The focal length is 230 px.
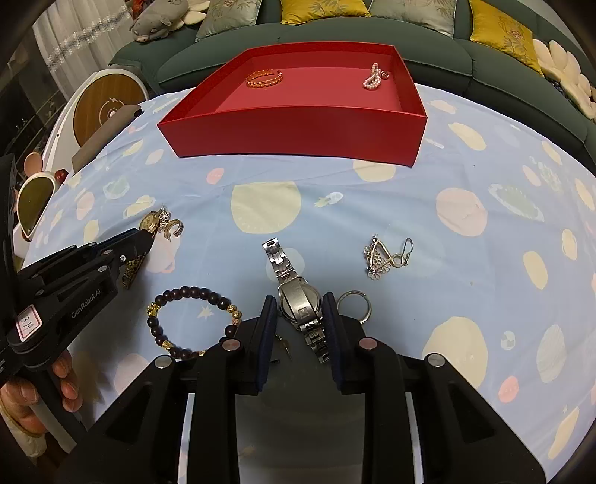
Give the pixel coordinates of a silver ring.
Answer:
[354, 303]

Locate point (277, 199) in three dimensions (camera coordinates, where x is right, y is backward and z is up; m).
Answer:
(-0.015, -0.164, 0.030)

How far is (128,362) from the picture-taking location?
0.394 ft

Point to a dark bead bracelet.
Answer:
[190,320]

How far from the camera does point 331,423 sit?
0.09 m

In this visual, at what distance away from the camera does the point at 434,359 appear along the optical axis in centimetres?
6.4

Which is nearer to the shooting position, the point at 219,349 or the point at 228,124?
the point at 219,349

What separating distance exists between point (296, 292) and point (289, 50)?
0.37 m

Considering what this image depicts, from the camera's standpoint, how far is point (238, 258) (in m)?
0.15

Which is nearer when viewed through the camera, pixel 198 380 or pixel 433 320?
pixel 198 380

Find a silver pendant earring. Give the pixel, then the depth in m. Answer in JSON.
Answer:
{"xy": [384, 257], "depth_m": 0.134}

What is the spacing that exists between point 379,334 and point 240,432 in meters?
0.10

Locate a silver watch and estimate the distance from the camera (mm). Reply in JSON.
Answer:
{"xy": [298, 303], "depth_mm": 118}

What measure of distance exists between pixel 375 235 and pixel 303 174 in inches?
2.97

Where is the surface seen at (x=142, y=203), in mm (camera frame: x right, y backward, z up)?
(-163, -197, 39)

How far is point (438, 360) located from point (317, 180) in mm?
144

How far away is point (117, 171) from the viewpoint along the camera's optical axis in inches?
9.78

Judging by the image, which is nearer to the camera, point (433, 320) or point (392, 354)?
point (392, 354)

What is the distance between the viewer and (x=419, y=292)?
0.12 metres

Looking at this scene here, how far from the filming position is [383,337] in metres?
0.11

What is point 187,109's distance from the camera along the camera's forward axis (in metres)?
0.21
